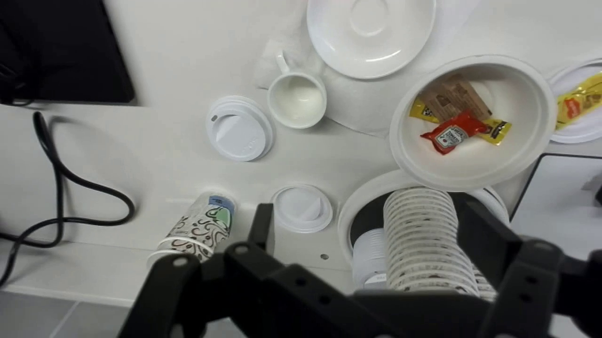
From the viewpoint of this photo, the point at (151, 198) is 0.55 m away.
Between the point at (391, 263) and the point at (178, 260), the object deeper in the scene is the point at (391, 263).
Of the point at (457, 133) and the point at (450, 296), the camera is closer to the point at (450, 296).
The distance from the camera to the point at (21, 285) comes out to 0.80 m.
The point at (151, 198) and the point at (457, 133) sit about 0.46 m from each other.
